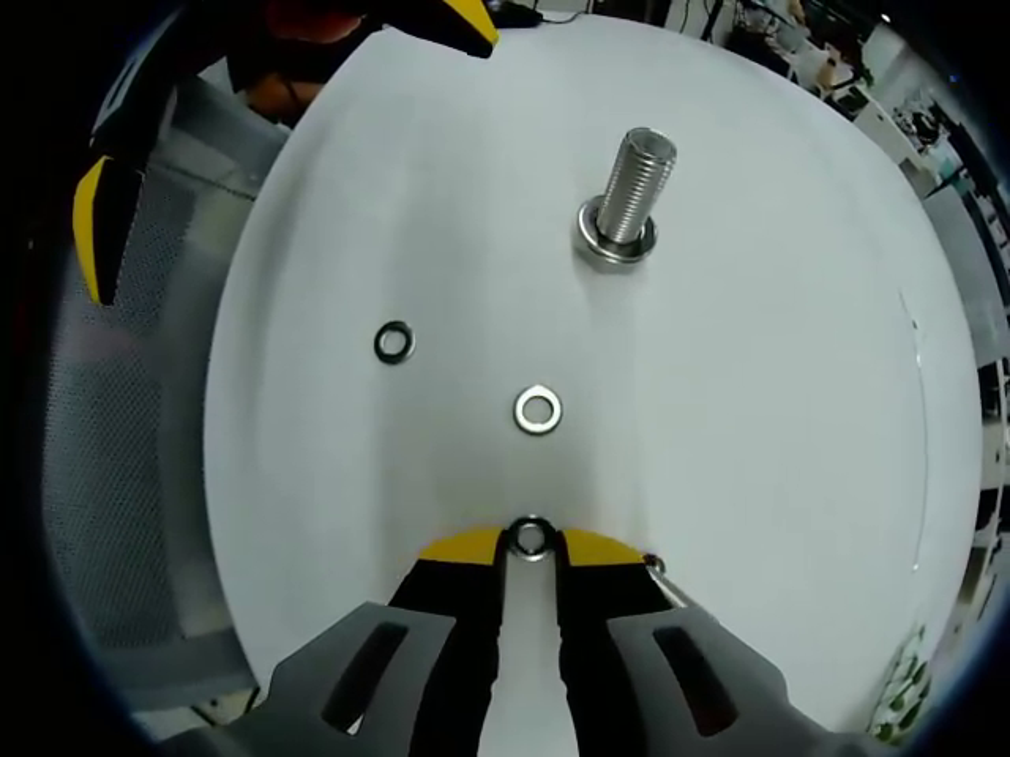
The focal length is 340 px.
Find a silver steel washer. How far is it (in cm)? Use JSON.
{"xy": [538, 393], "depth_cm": 13.2}
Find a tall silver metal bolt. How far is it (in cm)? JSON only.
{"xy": [616, 237], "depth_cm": 12.4}
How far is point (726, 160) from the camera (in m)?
0.16
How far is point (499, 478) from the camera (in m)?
0.13
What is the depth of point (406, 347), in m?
0.14
